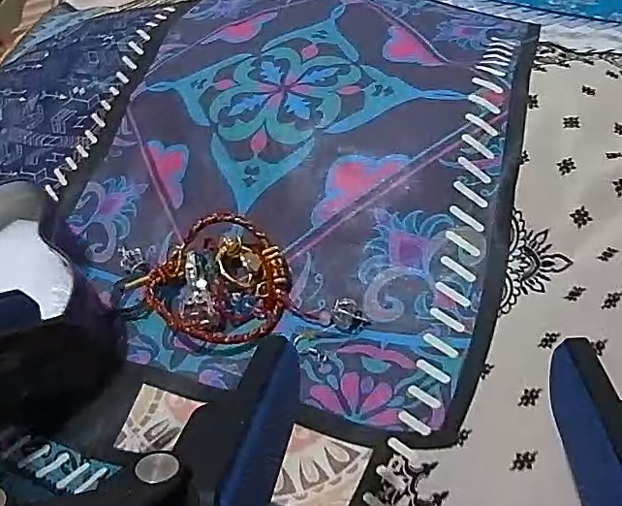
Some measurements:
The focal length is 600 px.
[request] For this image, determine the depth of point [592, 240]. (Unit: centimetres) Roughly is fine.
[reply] 19 centimetres.
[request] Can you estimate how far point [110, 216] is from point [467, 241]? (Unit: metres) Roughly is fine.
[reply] 0.16 metres.
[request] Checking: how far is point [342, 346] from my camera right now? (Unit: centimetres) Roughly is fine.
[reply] 20 centimetres.
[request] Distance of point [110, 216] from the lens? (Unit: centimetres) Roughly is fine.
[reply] 26 centimetres.
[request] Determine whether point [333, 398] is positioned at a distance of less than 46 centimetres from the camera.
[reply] Yes.
